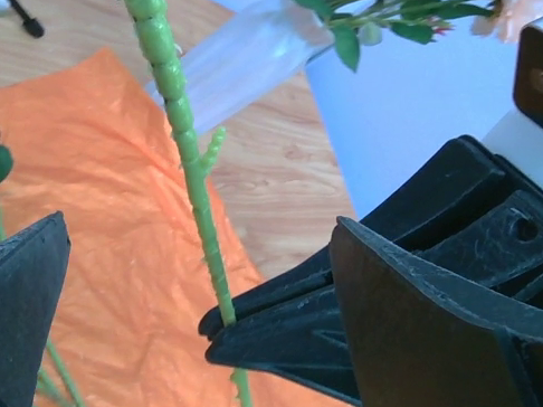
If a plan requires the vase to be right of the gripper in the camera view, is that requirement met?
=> Yes
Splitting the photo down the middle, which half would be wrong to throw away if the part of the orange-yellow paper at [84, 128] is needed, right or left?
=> Left
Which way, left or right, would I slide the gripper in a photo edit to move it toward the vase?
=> Right
